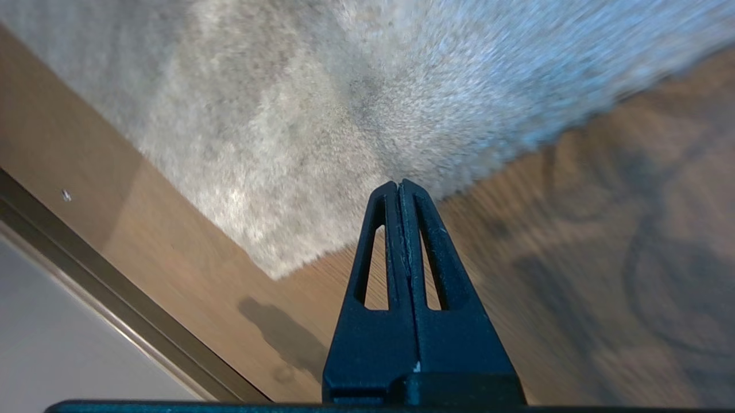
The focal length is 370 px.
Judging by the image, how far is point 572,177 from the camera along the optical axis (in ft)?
0.658

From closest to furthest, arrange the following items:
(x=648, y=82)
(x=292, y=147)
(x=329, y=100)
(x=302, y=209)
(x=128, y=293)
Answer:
(x=648, y=82), (x=329, y=100), (x=292, y=147), (x=302, y=209), (x=128, y=293)

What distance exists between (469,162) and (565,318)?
14.5cm

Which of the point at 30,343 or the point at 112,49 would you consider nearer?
the point at 112,49

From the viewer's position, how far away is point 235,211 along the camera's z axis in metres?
0.364

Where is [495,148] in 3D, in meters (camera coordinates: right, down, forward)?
(0.069, -0.033, 0.201)

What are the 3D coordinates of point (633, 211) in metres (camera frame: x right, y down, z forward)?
(0.142, 0.001, 0.197)

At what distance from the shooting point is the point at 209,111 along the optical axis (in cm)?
28.8

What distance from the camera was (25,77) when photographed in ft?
1.337

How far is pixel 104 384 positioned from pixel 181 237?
1.122 feet

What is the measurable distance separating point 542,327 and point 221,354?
631 mm

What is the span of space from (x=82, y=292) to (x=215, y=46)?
1.981ft

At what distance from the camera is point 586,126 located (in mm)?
182

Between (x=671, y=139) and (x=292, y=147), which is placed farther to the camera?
(x=292, y=147)

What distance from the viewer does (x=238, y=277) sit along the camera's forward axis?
0.479 m

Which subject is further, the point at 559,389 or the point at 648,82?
the point at 559,389

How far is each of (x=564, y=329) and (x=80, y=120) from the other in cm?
52.1

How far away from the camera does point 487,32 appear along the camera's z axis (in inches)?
6.59

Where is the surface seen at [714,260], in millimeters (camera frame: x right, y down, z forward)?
(181, 26, 193)

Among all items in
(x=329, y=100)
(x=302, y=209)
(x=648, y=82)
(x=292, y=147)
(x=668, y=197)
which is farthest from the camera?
(x=302, y=209)

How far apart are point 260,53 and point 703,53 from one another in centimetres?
22.0

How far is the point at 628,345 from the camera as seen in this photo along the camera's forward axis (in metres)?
0.255

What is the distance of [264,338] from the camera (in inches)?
22.38
